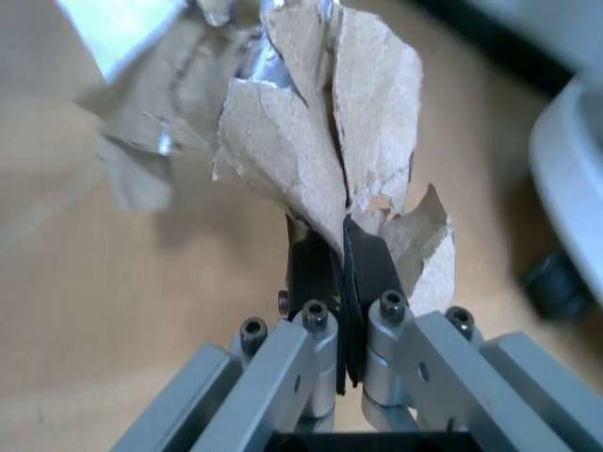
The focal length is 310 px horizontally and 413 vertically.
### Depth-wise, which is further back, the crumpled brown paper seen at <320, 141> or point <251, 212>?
Point <251, 212>

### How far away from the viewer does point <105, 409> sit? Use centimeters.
19.4 cm

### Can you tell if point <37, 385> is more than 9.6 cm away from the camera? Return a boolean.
True

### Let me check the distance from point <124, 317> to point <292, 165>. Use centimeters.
18.5 cm

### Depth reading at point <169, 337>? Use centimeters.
22.5 cm

